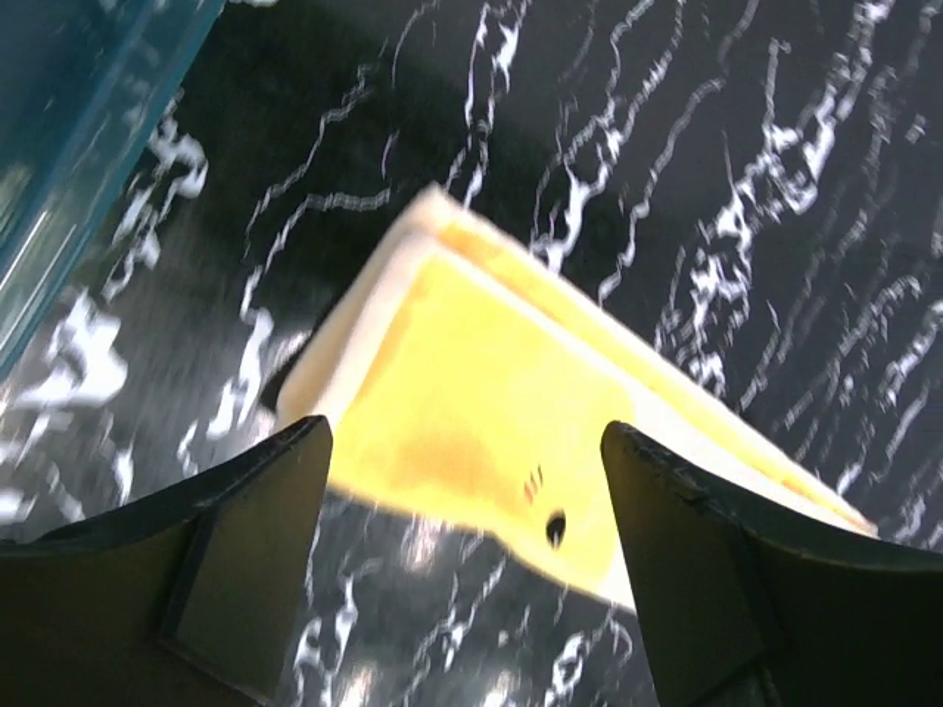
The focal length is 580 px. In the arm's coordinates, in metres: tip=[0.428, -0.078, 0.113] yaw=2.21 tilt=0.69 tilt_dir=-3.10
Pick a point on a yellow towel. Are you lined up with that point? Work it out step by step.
Yellow towel: pixel (466, 376)
Spot straight below the gripper: (375, 345)
Error right in the picture ≈ 0.042 m
Error up in the picture ≈ -0.020 m
Picture right, in the arm's axes = (cos(yaw), sin(yaw)) = (cos(2.21), sin(2.21)) = (-0.597, 0.803)
Picture up, in the arm's axes = (-sin(yaw), cos(yaw)) = (-0.803, -0.597)
Move = error right · picture right + error up · picture up = 0.042 · (-0.597, 0.803) + (-0.020) · (-0.803, -0.597) = (-0.009, 0.046) m
Target = tip + move = (0.428, -0.078) + (-0.009, 0.046) = (0.419, -0.032) m
Distance to move = √((-0.009)² + 0.046²) = 0.047 m
Lined up (within 0.02 m)? 0.047 ≥ 0.02, so no
